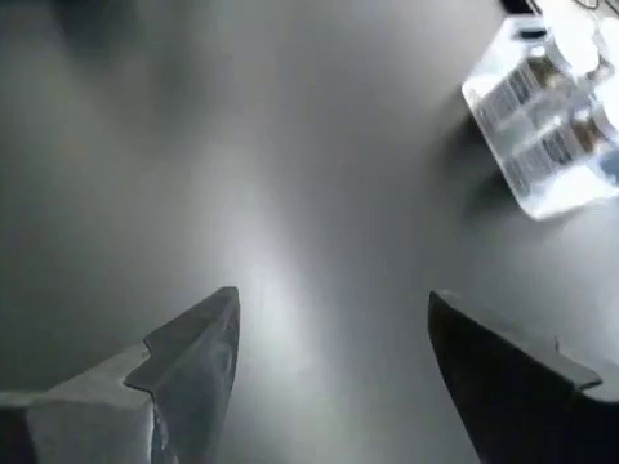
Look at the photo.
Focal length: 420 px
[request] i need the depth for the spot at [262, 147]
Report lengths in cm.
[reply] It's roughly 37 cm from the lens.
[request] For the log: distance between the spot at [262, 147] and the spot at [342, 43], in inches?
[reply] Estimated: 7 in.
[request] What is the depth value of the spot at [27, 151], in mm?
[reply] Around 303 mm.
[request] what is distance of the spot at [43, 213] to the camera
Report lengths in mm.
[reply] I'd say 290 mm.
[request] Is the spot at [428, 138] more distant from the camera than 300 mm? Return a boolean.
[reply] true
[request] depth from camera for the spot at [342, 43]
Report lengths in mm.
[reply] It's roughly 452 mm from the lens.
